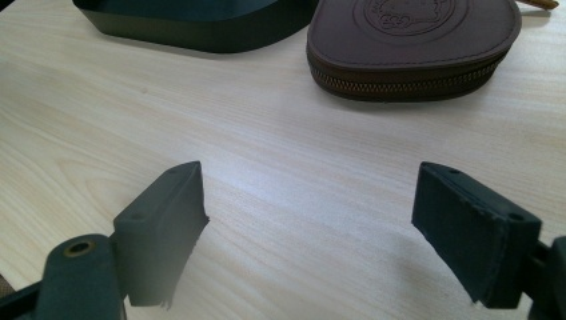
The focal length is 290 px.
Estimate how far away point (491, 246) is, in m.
0.07
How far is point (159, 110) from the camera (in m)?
0.22
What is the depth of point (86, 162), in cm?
20.7
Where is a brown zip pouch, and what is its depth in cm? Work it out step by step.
Position in the image: (413, 46)
Endpoints: (307, 50), (507, 50)
Size in the image = 507 − 307 = 200 px
True size ≈ 9.8 cm
Distance = focal length × true size / size in the image = 290 × 9.8 / 200 = 14.2 cm
